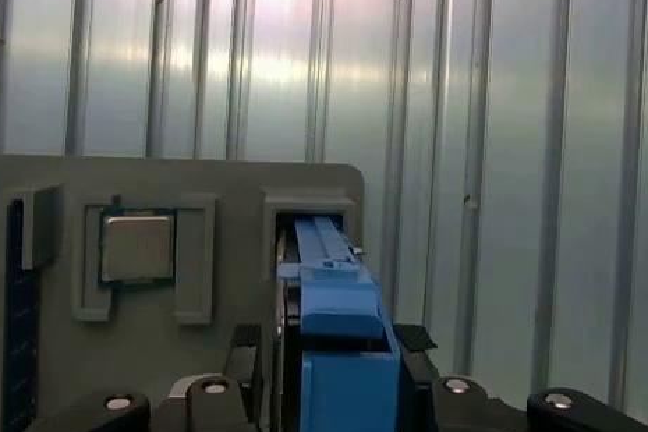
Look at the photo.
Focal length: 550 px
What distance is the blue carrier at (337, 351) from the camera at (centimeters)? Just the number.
11.6
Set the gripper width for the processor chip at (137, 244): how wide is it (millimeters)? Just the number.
32
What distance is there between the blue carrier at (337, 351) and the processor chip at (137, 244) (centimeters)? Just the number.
16.1
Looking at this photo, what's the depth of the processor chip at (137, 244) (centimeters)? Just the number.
25.6
